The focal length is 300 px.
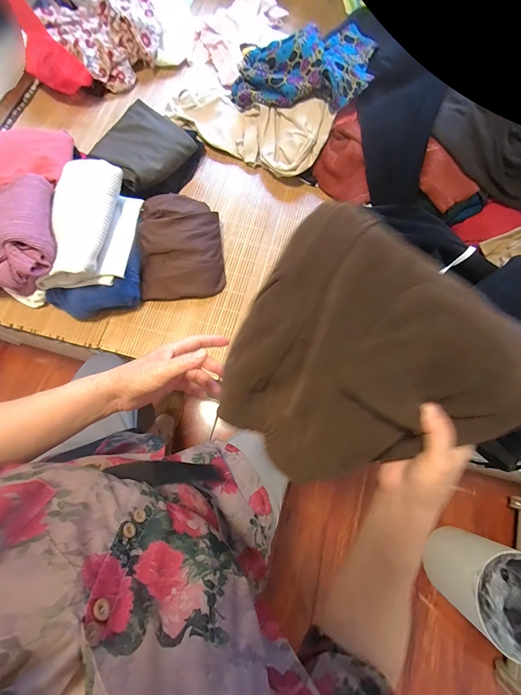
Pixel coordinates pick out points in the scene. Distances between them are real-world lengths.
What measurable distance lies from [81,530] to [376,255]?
1.095 ft

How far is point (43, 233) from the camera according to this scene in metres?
0.592

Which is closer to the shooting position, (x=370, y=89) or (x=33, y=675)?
(x=33, y=675)

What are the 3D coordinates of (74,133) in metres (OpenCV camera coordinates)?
(-0.531, -0.612, 0.850)

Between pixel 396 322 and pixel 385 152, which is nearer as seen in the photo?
pixel 396 322

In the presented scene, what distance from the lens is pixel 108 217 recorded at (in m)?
0.630

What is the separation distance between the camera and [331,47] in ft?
2.678

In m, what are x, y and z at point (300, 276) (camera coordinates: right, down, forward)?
(0.037, -0.065, 0.273)

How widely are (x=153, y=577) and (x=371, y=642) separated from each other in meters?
0.225

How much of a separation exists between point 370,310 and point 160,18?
3.973 feet

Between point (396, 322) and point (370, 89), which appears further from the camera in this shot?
point (370, 89)

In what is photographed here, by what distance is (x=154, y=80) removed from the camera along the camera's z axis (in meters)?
0.932

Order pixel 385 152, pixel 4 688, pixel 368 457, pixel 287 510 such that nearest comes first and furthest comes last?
pixel 4 688, pixel 368 457, pixel 385 152, pixel 287 510

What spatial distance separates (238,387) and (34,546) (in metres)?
0.193

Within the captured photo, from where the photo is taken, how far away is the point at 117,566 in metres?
0.234

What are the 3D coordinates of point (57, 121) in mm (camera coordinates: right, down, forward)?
(-586, -651, 860)

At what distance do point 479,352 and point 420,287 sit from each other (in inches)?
2.59

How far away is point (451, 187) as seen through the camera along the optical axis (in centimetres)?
69.5

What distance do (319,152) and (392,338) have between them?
741mm

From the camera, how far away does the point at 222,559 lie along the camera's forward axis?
0.299 m

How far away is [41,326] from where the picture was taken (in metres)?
0.711

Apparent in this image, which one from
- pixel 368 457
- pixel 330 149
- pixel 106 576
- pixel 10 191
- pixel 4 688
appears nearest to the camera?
pixel 4 688

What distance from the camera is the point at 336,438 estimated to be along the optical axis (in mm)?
283
